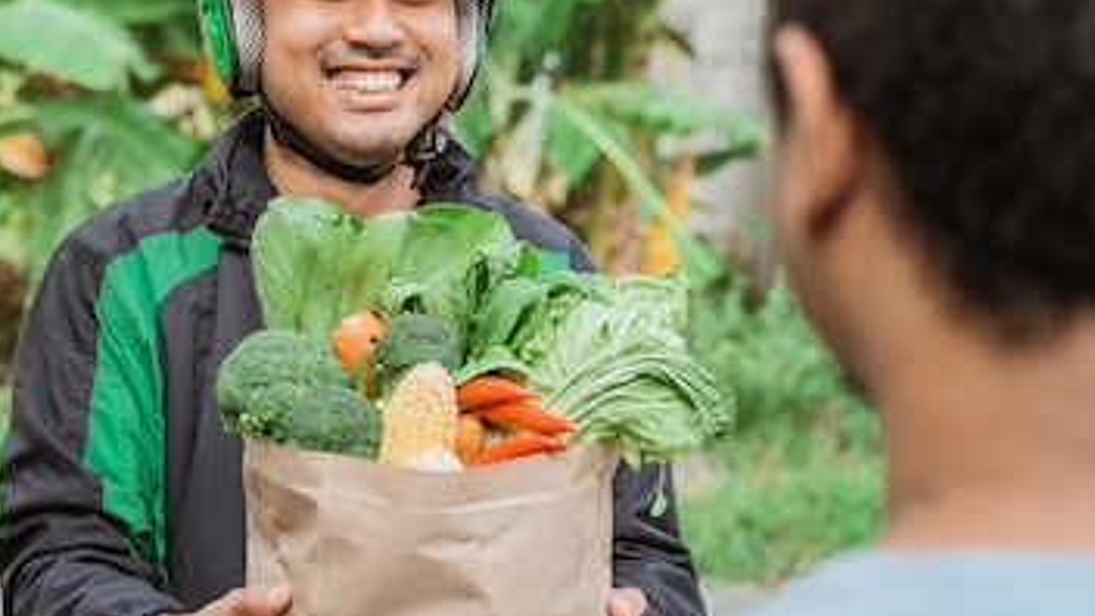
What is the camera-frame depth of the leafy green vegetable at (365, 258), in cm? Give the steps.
Edges: (253, 232), (512, 243)
True span across the line of sight ≈ 23.7 cm
Span in the image = √((512 - 253)² + (243 - 232)²) = 259 px
Focal length ≈ 1990 px
Depth = focal length · true span / span in the image = 1990 · 23.7 / 259 = 182.1 cm
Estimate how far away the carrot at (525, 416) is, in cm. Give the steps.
Edges: (475, 410), (570, 423)
True span across the line of sight ≈ 7.8 cm
Span in the image = √((570 - 475)² + (423 - 410)²) = 96 px
Depth = focal length · true span / span in the image = 1990 · 7.8 / 96 = 161.7 cm
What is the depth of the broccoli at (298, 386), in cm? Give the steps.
Edges: (216, 378), (380, 417)
True span across the line of sight ≈ 13.5 cm
Span in the image = √((380 - 216)² + (417 - 378)²) = 169 px
Depth = focal length · true span / span in the image = 1990 · 13.5 / 169 = 159.0 cm
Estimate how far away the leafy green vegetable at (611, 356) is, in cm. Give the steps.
Edges: (526, 381), (724, 382)
True span across the line of sight ≈ 16.6 cm
Span in the image = √((724 - 526)² + (382 - 381)²) = 198 px
Depth = focal length · true span / span in the image = 1990 · 16.6 / 198 = 166.8 cm
